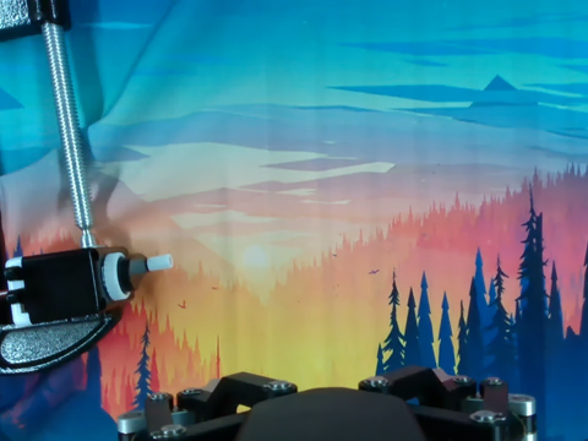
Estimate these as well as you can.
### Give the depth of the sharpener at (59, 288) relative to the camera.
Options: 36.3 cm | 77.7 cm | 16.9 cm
36.3 cm

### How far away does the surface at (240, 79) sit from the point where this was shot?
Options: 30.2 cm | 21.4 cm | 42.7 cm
42.7 cm

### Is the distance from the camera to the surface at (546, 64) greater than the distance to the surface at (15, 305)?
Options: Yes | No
Yes

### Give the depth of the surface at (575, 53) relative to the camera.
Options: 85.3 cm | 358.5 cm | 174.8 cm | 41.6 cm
41.6 cm

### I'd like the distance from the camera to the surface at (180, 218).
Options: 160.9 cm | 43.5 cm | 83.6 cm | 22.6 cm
43.5 cm

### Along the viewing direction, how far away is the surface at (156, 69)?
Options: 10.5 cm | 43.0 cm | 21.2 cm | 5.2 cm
43.0 cm

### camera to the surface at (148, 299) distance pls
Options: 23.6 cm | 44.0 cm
44.0 cm

